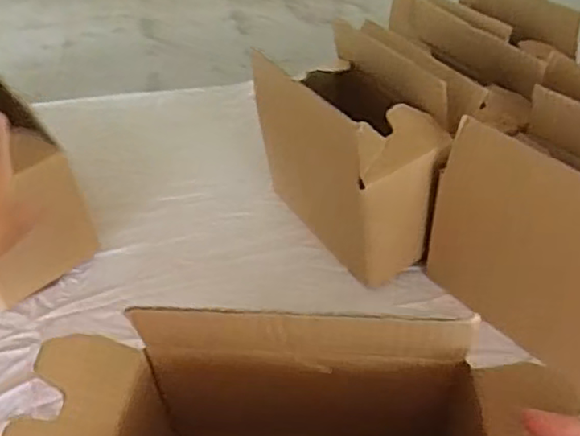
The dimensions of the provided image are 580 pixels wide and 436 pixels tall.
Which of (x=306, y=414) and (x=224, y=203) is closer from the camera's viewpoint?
(x=306, y=414)

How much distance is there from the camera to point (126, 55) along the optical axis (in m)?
2.36

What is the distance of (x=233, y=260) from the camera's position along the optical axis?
0.59 metres

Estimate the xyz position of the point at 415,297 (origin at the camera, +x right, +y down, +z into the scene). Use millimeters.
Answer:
(109, 69, 531)

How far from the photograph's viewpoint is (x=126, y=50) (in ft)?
7.74

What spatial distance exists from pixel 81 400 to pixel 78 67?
2.29m

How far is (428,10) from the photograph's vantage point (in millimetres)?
611

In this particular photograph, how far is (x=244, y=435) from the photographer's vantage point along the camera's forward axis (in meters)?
0.44

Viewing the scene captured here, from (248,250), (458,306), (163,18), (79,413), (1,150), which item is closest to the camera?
(79,413)

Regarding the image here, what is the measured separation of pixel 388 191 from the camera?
470mm

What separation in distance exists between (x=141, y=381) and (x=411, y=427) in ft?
0.64

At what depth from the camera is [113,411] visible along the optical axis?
1.030ft

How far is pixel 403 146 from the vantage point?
0.48 metres

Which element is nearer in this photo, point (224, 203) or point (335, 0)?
point (224, 203)

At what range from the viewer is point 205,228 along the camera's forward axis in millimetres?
630

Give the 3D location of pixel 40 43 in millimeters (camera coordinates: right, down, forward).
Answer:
(-1036, -729, 2613)

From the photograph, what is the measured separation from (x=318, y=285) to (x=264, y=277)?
0.172ft

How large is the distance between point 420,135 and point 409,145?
0.50 inches

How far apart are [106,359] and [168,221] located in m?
0.32

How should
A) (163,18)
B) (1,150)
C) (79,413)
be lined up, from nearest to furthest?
(79,413) < (1,150) < (163,18)

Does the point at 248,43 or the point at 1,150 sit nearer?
the point at 1,150

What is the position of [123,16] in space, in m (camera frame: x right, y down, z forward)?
(-0.722, -0.877, 2.711)

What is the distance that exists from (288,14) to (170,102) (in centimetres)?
198.5
